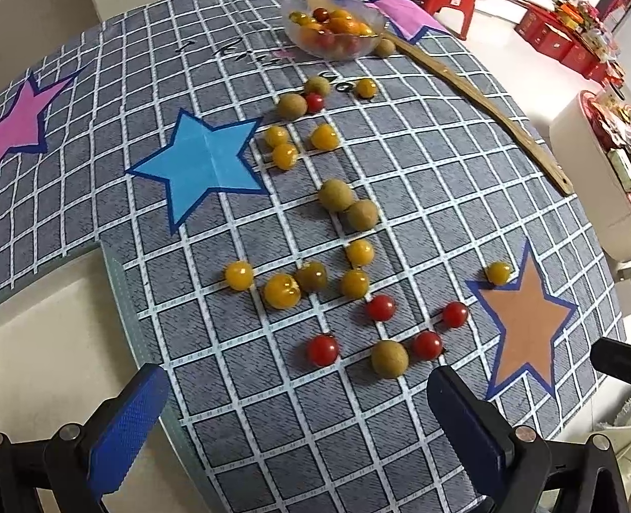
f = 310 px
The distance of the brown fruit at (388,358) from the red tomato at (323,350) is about 1.8 inches.
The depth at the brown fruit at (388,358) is 7.7 inches.
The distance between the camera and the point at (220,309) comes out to 8.5 inches.
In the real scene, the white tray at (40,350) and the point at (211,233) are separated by 7.4 inches, point to point.
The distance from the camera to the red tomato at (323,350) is 7.8 inches.
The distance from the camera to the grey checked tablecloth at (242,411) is 7.6 inches.
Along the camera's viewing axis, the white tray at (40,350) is 7.0 inches out.
